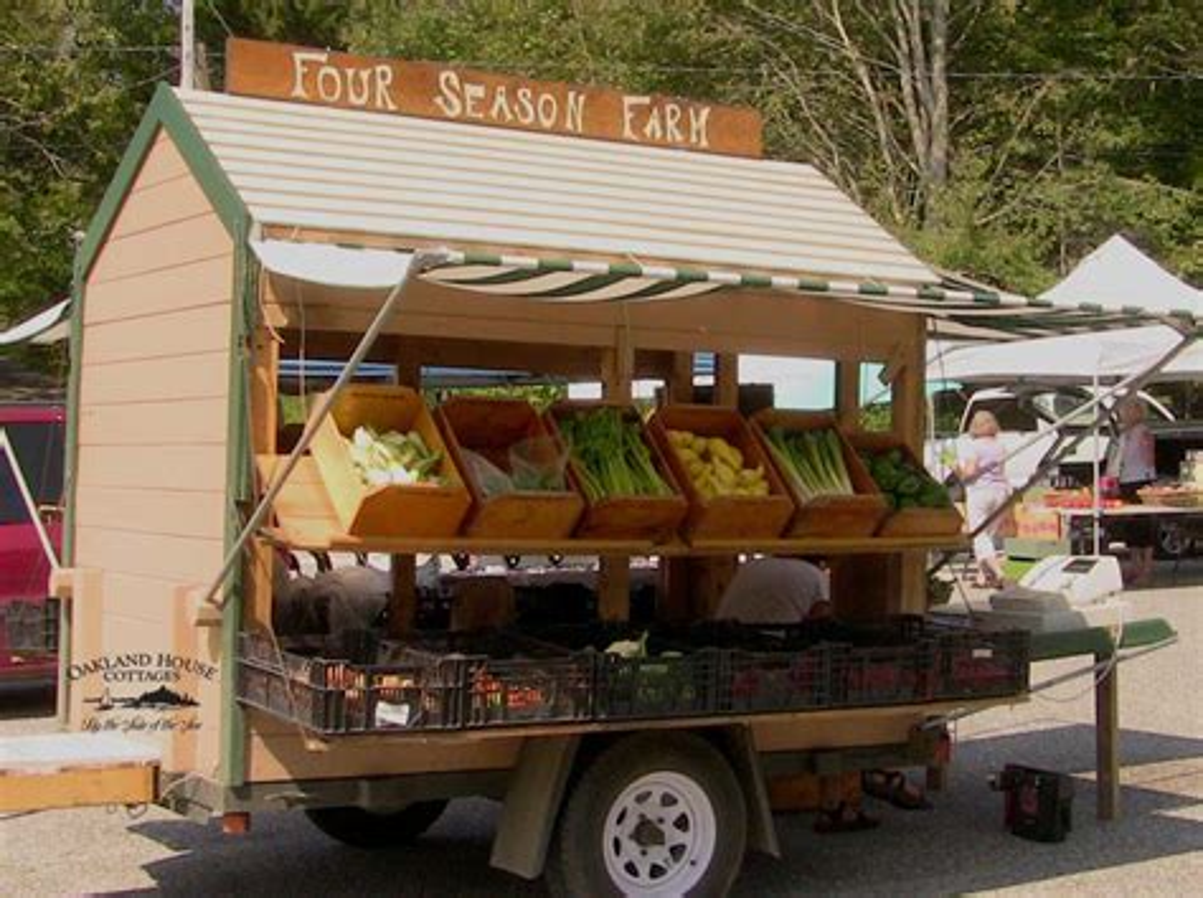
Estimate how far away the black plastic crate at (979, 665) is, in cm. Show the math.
Edge pixels: (928, 675), (1029, 675)
Actual span ≈ 39.4 cm
Span in pixels = 1029 - 928 = 101 px
Focal length ≈ 1710 px
Distance from the camera = focal length × actual span / span in pixels = 1710 × 39.4 / 101 = 667.1 cm
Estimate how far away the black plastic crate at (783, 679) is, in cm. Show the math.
Edge pixels: (722, 679), (830, 672)
Actual span ≈ 38.8 cm
Span in pixels = √((830 - 722)² + (679 - 672)²) = 108 px
Distance from the camera = focal length × actual span / span in pixels = 1710 × 38.8 / 108 = 614.3 cm
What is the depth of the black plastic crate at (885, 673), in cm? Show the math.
Edge pixels: (831, 677), (927, 675)
Actual span ≈ 35.4 cm
Span in pixels = √((927 - 831)² + (677 - 675)²) = 96 px
Distance from the camera = focal length × actual span / span in pixels = 1710 × 35.4 / 96 = 630.6 cm
